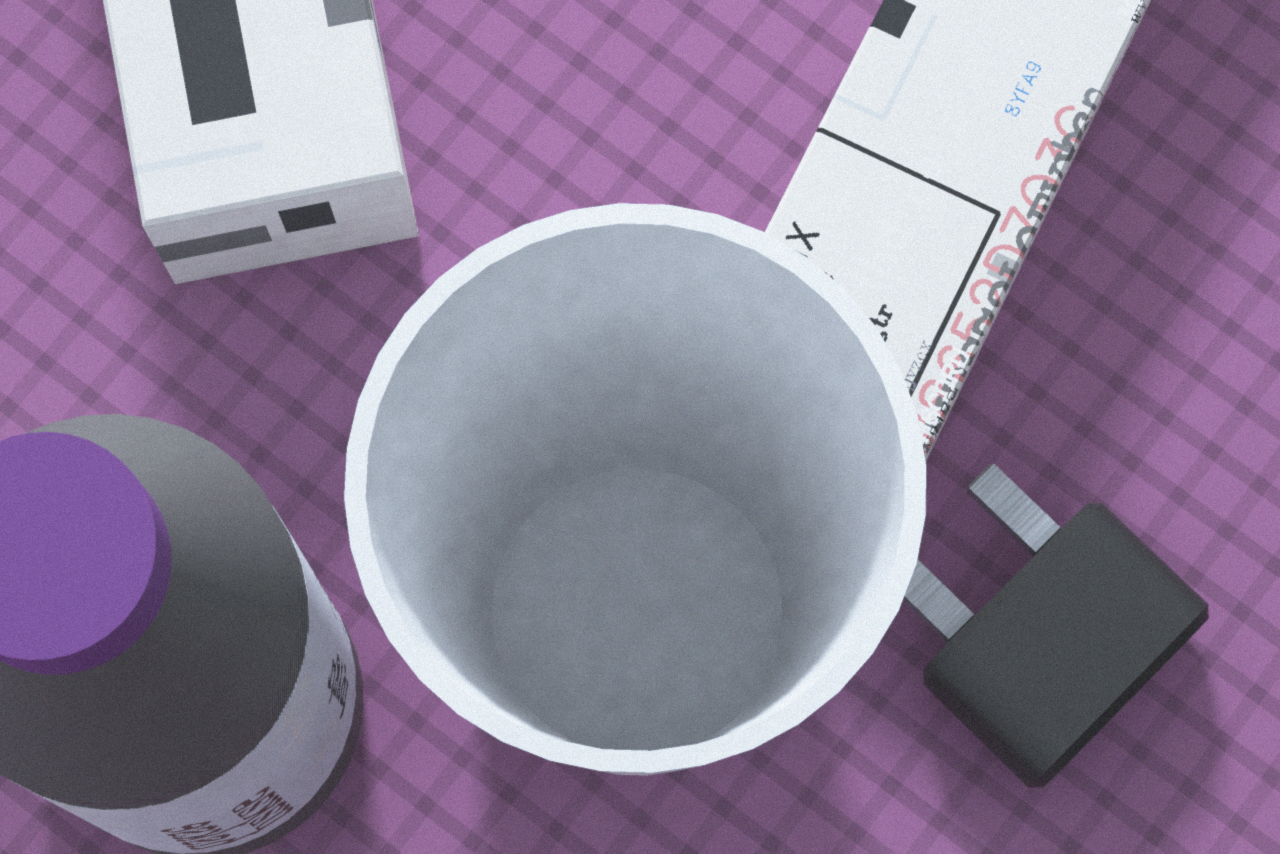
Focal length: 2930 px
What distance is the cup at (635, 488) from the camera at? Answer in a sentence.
Along the camera's viewing axis, the cup at (635, 488) is 52.7 centimeters out.
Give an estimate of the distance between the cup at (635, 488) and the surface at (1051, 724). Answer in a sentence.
The cup at (635, 488) and the surface at (1051, 724) sit about 8.5 centimeters from each other.
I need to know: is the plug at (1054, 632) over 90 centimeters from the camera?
no
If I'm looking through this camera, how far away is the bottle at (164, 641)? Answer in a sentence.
The camera depth at the bottle at (164, 641) is 39.8 centimeters.
